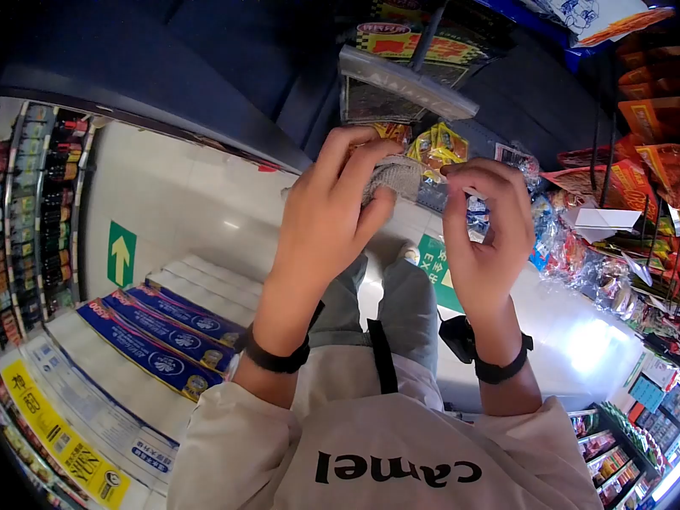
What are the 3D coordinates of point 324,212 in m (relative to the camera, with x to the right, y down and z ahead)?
(-0.010, -0.026, 0.162)

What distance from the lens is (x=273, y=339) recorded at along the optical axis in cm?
21.2

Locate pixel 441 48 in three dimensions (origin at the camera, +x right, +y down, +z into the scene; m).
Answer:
(0.100, -0.214, 0.191)

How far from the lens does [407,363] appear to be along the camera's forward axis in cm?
46.1

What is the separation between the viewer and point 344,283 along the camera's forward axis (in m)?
0.84

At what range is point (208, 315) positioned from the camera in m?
0.84

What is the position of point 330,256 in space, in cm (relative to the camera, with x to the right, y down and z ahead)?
(-0.7, 0.1, 18.3)

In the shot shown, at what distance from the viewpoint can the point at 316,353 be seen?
439 mm

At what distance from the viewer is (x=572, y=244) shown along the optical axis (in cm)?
90.7

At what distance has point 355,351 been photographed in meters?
0.43

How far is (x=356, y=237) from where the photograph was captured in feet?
0.60

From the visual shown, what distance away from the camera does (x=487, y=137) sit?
87.8 centimetres
